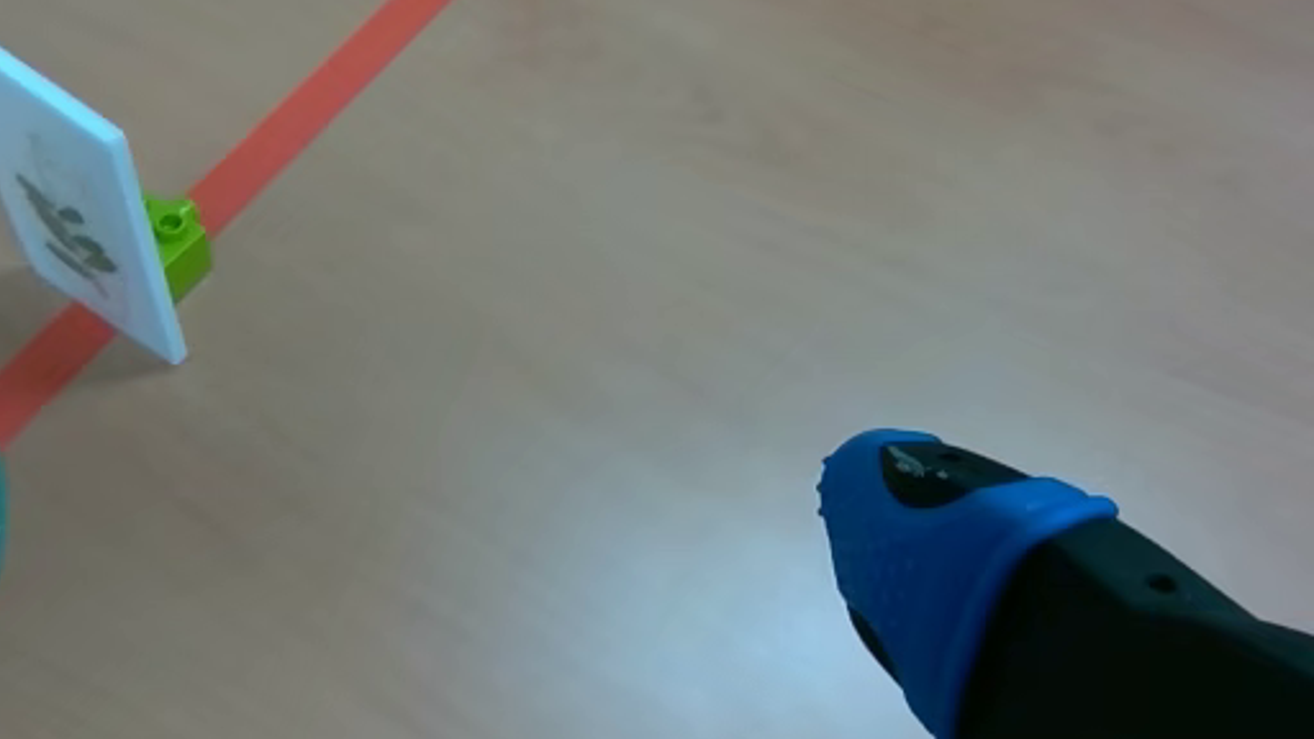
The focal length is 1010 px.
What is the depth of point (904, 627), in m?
0.099
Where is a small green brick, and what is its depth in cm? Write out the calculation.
Location: (175, 227)
Opposite edges: (169, 200), (194, 283)
Span in the image = √((194 - 169)² + (283 - 200)²) = 87 px
True span ≈ 2.8 cm
Distance = focal length · true span / span in the image = 1010 · 2.8 / 87 = 32.5 cm
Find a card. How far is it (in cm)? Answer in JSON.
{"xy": [57, 162], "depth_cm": 26.6}
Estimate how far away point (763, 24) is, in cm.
42.4
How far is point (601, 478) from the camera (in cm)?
32.0
